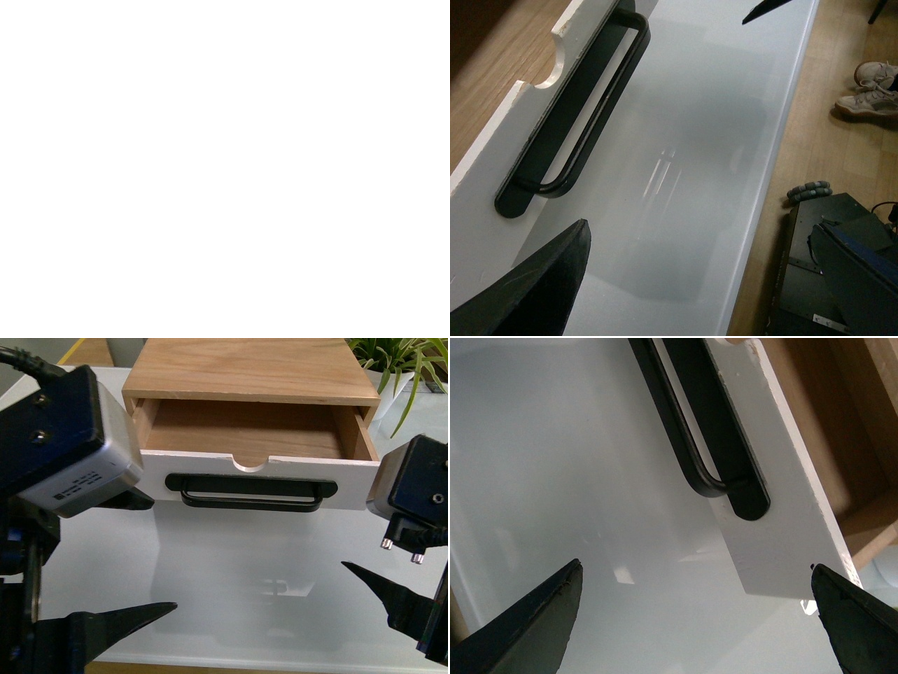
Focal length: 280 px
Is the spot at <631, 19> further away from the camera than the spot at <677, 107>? No
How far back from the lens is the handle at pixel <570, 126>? 21.1 centimetres
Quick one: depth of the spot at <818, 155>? 119.0 centimetres
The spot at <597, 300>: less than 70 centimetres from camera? Yes
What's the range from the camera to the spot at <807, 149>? 120.6 centimetres
